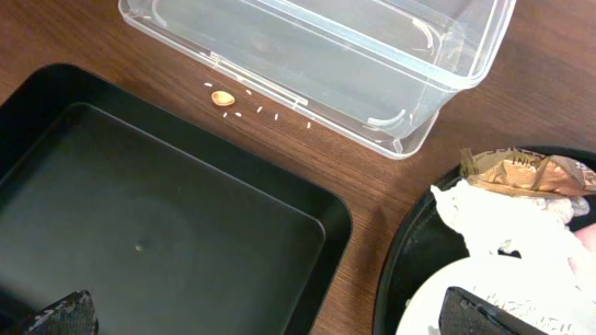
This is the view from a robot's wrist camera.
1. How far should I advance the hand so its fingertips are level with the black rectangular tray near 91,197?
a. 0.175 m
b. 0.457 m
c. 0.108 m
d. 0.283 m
a. 0.175 m
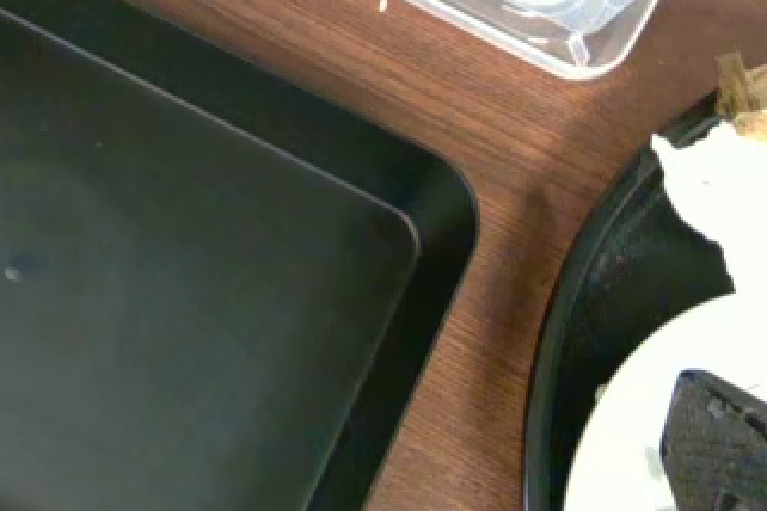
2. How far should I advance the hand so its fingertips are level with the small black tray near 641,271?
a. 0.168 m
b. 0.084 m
a. 0.168 m
